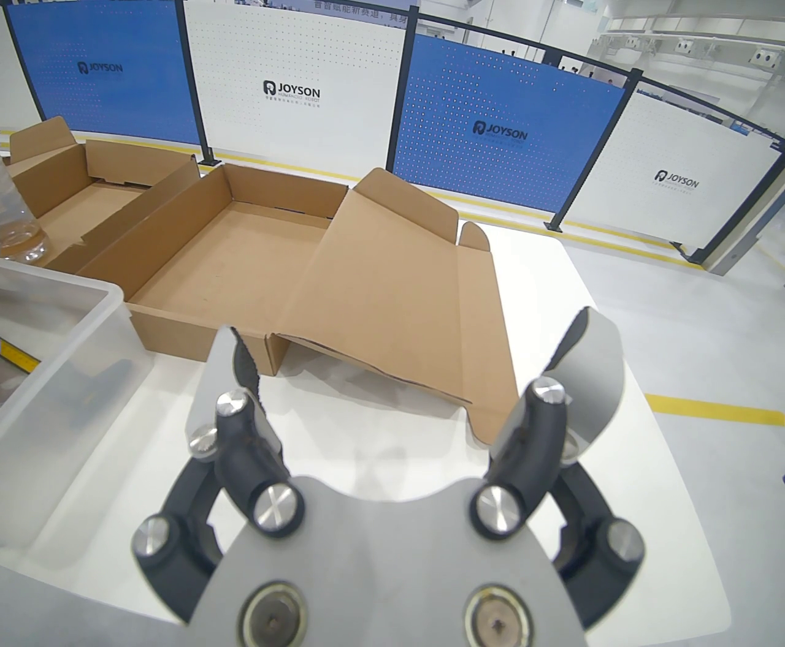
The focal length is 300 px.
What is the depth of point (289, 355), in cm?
32.0
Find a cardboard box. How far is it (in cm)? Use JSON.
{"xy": [377, 288], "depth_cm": 35.1}
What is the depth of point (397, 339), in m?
0.319
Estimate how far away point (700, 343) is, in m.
1.748
